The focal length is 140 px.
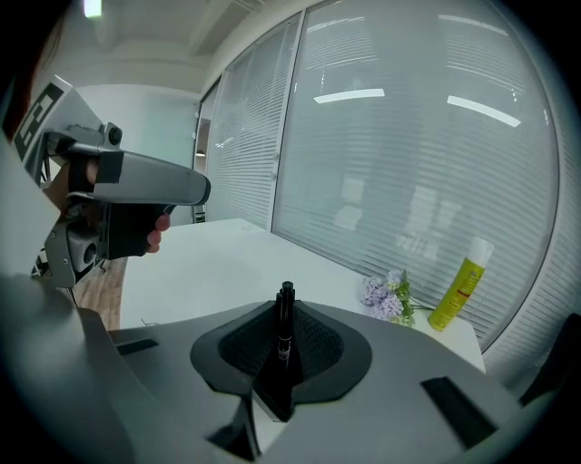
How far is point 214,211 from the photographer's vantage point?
1.21 meters

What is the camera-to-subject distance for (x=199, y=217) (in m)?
2.12

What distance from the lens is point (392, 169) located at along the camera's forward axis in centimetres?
33.0

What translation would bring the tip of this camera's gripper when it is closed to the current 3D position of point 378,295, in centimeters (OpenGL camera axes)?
(20.8, -9.3, -15.9)

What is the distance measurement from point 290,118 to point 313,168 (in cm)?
28.5

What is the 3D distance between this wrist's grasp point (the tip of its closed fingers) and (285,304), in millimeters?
10

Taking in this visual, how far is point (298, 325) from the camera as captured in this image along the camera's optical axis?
9.3 cm

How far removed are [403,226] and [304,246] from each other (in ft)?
1.25

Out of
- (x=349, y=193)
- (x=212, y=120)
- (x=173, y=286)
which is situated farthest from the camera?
(x=212, y=120)

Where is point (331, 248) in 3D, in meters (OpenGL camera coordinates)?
(0.159, -0.064, -0.509)

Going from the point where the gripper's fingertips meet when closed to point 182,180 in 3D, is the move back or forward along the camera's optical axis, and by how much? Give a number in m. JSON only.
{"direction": "back", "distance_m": 0.037}

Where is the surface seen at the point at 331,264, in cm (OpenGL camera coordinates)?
(15.2, -11.7, -48.1)

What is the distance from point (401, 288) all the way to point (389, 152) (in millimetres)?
376

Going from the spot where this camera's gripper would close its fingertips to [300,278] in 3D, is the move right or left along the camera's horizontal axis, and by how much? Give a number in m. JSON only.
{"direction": "right", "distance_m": 0.036}

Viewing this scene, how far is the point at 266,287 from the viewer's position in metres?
0.33

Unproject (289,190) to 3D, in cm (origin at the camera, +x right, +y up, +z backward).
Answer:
(-0.5, 18.5, -59.9)

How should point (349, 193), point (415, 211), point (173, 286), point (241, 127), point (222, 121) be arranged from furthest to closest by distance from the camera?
point (222, 121)
point (241, 127)
point (349, 193)
point (415, 211)
point (173, 286)

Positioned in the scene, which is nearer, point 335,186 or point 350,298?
point 350,298

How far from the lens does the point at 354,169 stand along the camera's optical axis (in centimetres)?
40.7

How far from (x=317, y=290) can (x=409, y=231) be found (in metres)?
0.32

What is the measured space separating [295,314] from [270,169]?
67.3cm

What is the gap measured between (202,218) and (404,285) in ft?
8.71

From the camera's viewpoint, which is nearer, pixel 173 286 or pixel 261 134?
pixel 173 286

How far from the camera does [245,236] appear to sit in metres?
0.61

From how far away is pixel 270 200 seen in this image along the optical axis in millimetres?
669

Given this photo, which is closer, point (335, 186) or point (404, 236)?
point (404, 236)

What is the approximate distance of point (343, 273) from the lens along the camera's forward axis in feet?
1.42
